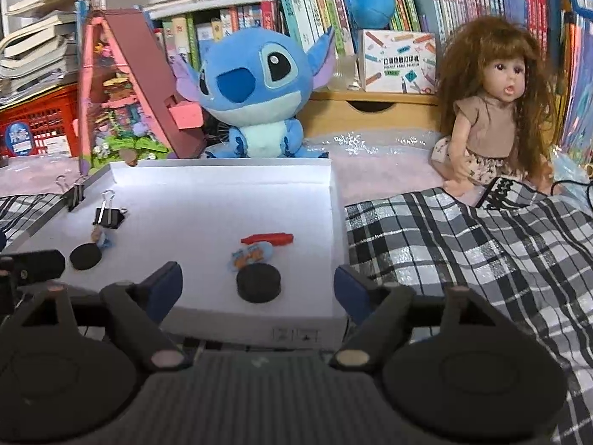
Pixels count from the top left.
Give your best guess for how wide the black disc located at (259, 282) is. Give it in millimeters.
32 millimeters
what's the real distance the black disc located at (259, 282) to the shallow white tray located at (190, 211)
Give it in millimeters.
134 millimeters
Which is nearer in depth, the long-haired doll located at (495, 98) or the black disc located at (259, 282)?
the black disc
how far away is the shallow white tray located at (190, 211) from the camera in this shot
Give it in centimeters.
32.9 centimeters
